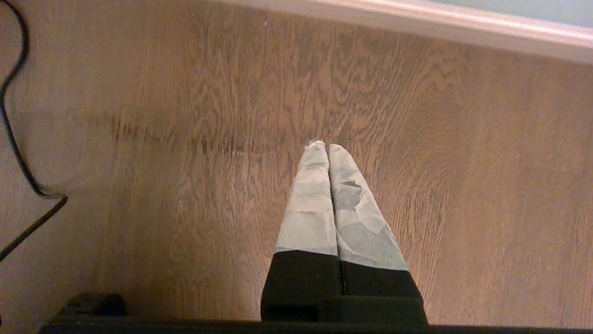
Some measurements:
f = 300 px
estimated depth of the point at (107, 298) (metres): 0.544
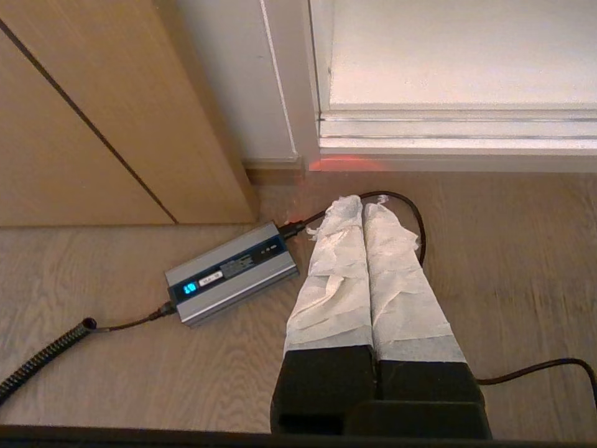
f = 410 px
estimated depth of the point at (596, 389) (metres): 0.616
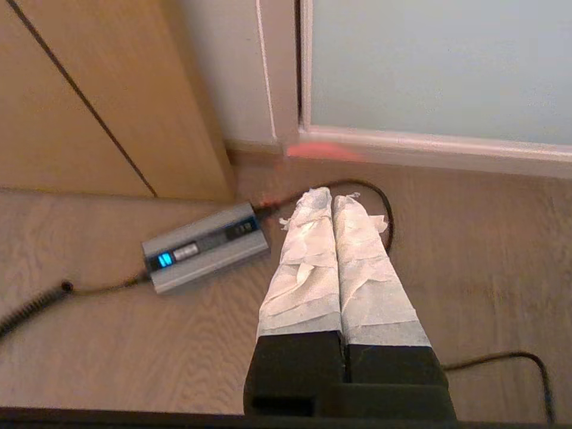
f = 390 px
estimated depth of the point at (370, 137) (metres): 0.782
